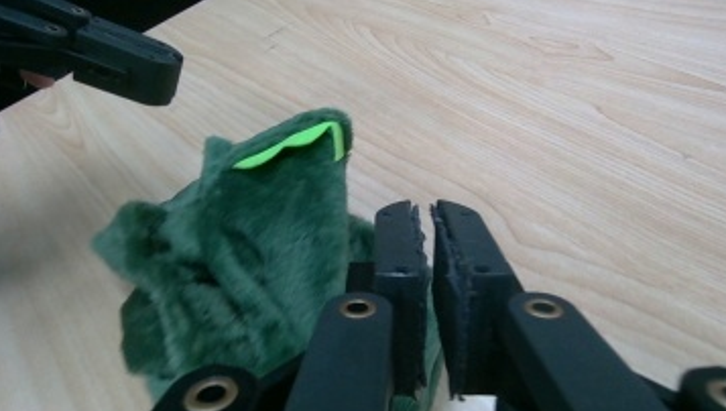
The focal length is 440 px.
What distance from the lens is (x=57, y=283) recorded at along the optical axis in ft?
0.87

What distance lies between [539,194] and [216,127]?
0.763ft

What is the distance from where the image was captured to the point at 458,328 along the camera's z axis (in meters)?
0.08

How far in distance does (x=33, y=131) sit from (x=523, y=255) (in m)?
0.41

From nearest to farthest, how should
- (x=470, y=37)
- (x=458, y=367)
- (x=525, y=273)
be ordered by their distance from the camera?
(x=458, y=367) → (x=525, y=273) → (x=470, y=37)

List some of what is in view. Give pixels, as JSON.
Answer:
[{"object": "garment", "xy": [251, 261]}]

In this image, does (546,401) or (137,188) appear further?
(137,188)

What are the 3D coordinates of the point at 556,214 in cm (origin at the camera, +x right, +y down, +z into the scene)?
(9.7, 0.5, 21.6)

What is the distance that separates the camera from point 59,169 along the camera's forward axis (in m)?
0.34

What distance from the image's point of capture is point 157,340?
0.583 feet

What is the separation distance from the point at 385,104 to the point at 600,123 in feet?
0.45

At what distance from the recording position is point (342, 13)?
1.325ft

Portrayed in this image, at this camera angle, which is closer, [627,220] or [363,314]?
[363,314]

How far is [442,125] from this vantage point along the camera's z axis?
0.28 m

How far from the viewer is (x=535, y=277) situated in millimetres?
196

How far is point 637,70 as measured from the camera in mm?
269

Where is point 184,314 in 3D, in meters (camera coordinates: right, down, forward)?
(-0.060, 0.037, 0.151)

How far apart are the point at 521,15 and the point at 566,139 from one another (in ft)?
0.47
